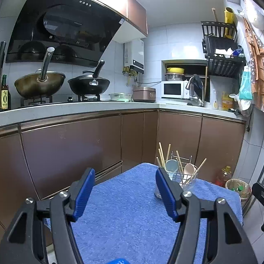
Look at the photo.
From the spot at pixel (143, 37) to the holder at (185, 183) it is 1.57 meters.
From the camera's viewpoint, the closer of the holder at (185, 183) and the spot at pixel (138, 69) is the holder at (185, 183).
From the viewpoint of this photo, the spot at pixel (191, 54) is 1.36 meters away.
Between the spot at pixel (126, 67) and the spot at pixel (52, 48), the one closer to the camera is the spot at pixel (52, 48).
